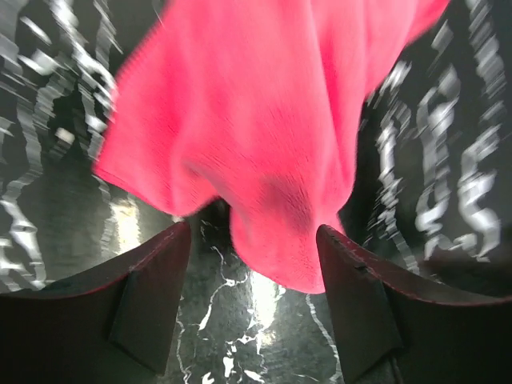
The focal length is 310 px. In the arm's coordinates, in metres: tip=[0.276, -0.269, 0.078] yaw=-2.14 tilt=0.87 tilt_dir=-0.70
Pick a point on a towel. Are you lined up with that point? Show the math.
Towel: pixel (264, 131)
Going straight down, the gripper lands at: (247, 229)
Error right in the picture ≈ 0.006 m
Error up in the picture ≈ 0.051 m
Picture right, in the arm's axes = (cos(yaw), sin(yaw)) = (cos(-2.14), sin(-2.14)) = (-0.539, -0.842)
Picture up, in the arm's axes = (-sin(yaw), cos(yaw)) = (0.842, -0.539)
Move = error right × picture right + error up × picture up = 0.006 × (-0.539, -0.842) + 0.051 × (0.842, -0.539) = (0.040, -0.033) m
New position = tip + move = (0.276, -0.269) + (0.040, -0.033) = (0.316, -0.302) m
Length of the move = √(0.040² + (-0.033)²) = 0.052 m
Lined up (within 0.02 m)? 0.052 ≥ 0.02, so no
